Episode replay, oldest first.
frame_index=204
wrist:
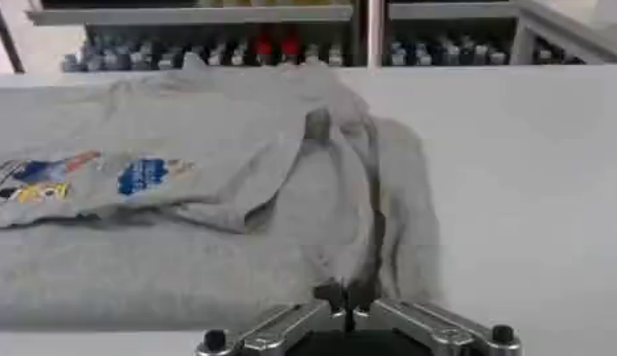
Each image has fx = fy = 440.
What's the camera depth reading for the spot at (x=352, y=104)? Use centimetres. 42.6 centimeters
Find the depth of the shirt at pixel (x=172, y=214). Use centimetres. 29.4 centimeters
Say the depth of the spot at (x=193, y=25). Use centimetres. 143.3 centimeters
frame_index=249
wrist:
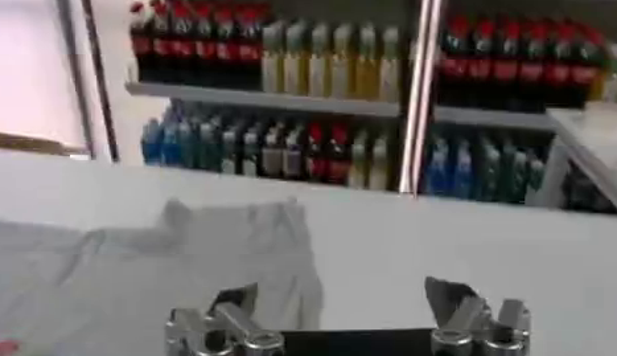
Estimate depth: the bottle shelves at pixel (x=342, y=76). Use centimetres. 131.9 centimeters
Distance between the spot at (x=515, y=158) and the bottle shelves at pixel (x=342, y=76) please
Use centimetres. 57.9 centimeters
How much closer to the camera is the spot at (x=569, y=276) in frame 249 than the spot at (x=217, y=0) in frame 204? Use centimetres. 78.8 centimeters
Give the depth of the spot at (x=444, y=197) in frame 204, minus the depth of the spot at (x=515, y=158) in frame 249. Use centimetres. -98.8 centimeters
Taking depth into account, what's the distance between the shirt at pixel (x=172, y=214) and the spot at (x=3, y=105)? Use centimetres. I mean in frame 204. 31.5 centimeters
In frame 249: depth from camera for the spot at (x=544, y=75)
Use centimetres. 120.0 centimeters
